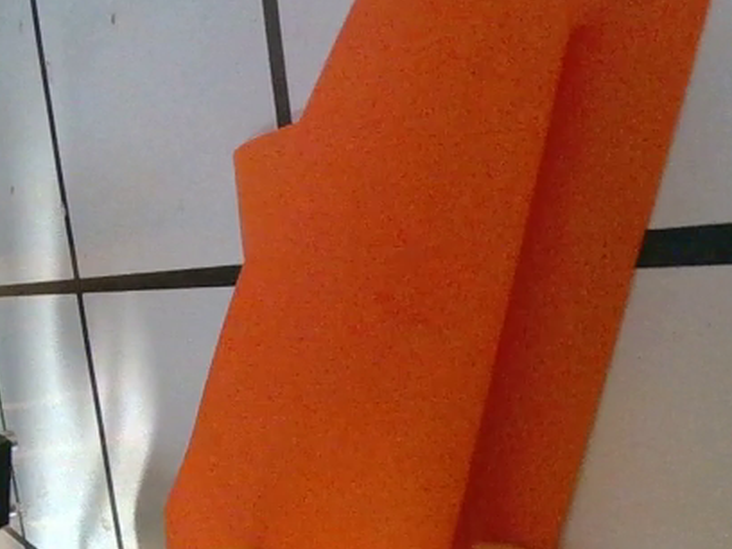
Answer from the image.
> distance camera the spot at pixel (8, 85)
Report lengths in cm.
20.9 centimetres
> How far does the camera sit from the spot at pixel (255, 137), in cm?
12.0 centimetres
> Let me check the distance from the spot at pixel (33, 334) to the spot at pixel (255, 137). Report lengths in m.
0.143 metres
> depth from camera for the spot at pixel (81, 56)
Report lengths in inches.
6.6 inches
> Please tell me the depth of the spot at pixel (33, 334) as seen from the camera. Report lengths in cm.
22.3 centimetres
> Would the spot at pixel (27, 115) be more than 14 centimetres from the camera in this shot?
yes
